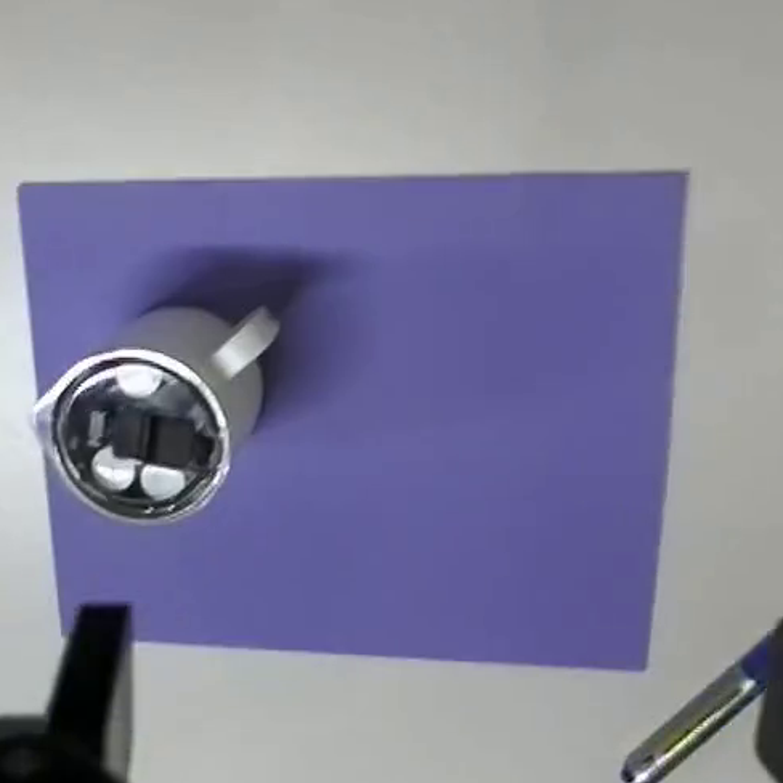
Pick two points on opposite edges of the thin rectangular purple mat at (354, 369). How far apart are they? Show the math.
Actual size ≈ 25.7 cm
Edge pixels: (352, 178), (359, 653)
Size in pixels = √((359 - 352)² + (653 - 178)²) = 475 px
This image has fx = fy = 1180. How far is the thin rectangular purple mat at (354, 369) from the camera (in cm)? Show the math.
Depth = focal length · actual size / size in pixels = 1180 · 25.7 / 475 = 63.8 cm
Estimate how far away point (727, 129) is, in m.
0.534
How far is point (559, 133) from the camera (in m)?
0.548
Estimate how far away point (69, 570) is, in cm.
67.8
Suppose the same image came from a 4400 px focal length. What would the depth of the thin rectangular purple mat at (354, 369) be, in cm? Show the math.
Depth = focal length · actual size / size in pixels = 4400 · 25.7 / 475 = 238.1 cm
